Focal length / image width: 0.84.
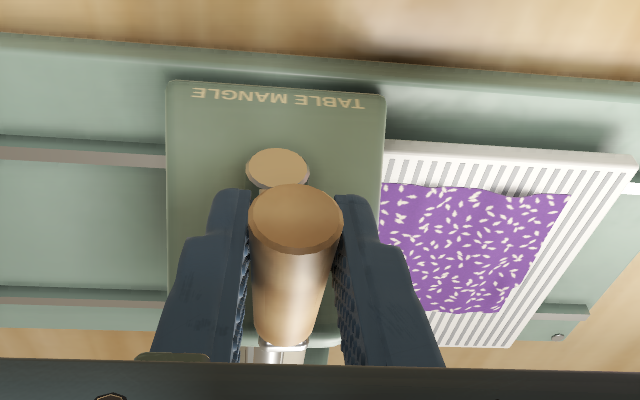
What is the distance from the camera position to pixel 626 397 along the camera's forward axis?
0.076 metres

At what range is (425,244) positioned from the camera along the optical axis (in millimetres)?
351

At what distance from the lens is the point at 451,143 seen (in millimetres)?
306

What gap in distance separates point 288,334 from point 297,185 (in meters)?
0.045

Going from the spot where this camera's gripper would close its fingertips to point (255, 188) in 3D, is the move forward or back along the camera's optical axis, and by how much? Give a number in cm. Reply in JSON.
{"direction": "forward", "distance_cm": 4.8}

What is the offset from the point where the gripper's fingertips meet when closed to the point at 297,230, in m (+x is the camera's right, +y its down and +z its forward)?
(0.003, 0.001, -0.033)

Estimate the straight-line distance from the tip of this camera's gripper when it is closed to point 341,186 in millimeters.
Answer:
78

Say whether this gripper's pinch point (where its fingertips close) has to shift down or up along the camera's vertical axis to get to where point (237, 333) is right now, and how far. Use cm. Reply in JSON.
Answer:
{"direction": "down", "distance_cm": 2.0}

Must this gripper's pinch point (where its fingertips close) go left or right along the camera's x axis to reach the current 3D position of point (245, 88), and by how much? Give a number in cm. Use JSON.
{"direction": "left", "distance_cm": 3.0}

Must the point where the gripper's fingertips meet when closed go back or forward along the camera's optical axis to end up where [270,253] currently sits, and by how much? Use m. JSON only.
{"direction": "back", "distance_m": 0.035}

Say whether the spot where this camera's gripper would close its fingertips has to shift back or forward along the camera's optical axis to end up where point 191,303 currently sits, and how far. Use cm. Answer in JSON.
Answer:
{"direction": "back", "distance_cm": 5.7}

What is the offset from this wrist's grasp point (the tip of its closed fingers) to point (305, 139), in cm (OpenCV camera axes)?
(0.2, -3.5, 9.4)

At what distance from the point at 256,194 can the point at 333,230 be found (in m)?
0.087

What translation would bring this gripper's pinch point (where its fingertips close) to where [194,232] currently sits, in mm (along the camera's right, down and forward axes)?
(-40, 6, 47)

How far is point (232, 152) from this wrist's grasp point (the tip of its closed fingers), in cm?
9.2

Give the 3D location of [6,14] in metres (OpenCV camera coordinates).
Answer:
(-0.160, -0.095, 0.277)

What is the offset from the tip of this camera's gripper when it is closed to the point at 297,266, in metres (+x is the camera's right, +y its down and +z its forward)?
(0.003, 0.010, -0.033)

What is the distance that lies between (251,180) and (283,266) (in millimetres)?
86

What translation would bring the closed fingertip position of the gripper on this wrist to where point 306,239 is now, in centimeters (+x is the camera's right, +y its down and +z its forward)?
(0.6, 0.3, -3.5)

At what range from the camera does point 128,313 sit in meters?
0.443
